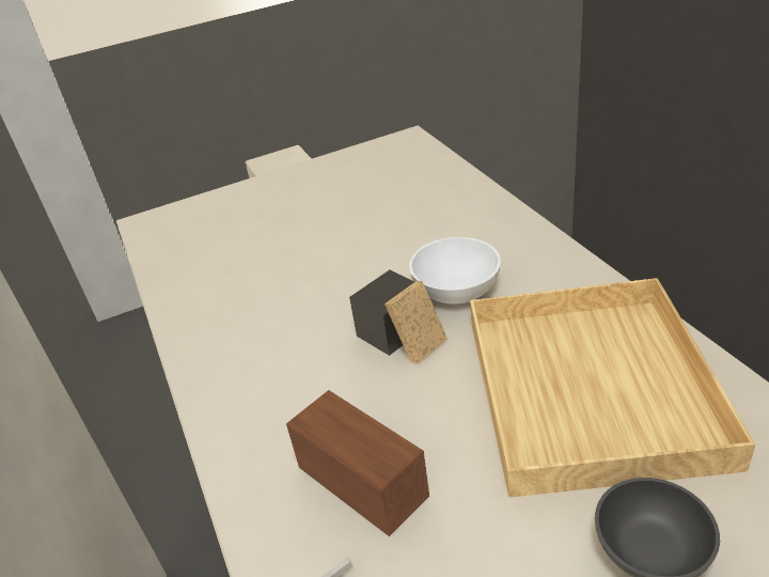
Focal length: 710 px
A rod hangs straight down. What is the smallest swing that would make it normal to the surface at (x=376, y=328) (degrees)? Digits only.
90
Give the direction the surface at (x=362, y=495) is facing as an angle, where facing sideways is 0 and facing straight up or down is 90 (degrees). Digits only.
0
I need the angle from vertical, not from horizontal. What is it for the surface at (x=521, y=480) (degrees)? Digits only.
0
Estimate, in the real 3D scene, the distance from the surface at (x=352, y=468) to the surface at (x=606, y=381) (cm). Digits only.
27.1
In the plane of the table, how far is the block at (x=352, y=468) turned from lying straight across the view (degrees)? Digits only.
43
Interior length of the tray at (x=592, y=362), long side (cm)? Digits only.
22.0
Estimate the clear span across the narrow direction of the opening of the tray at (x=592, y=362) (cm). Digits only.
19.1
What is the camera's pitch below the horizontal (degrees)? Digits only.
37
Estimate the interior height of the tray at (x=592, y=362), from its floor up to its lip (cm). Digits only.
3.1
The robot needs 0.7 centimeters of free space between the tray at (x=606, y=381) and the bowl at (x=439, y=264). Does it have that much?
yes
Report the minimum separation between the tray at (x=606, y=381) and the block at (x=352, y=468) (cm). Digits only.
6.6
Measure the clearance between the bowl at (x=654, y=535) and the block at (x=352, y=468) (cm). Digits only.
13.4
